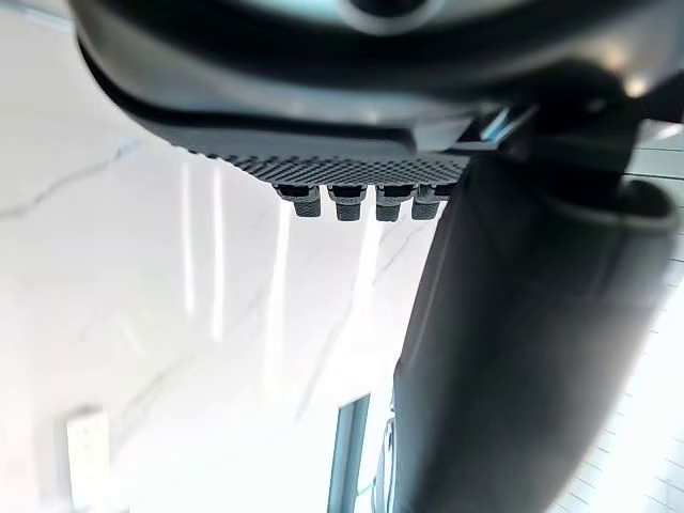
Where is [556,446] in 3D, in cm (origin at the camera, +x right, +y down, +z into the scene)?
(3.4, 3.0, 5.4)

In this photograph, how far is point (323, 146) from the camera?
0.206 feet

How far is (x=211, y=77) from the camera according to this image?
4.8 centimetres

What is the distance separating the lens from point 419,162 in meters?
0.07

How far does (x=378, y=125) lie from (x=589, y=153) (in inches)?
1.25

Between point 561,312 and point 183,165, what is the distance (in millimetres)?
811

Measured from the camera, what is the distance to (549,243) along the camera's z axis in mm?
45

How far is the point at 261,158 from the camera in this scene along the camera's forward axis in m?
0.07

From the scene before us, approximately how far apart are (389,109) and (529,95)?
0.067 feet

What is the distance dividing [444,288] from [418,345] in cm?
1.4

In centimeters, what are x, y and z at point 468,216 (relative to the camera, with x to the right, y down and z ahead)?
(1.9, -0.9, 5.4)

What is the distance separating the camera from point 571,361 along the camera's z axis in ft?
0.16

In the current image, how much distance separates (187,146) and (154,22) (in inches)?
1.02

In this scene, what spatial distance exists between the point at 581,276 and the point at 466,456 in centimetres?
3.7

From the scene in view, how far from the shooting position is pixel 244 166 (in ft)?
0.25

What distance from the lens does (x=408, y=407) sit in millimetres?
66

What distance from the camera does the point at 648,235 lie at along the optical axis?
4.3 centimetres

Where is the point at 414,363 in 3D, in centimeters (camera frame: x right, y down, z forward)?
(1.2, 1.9, 6.5)
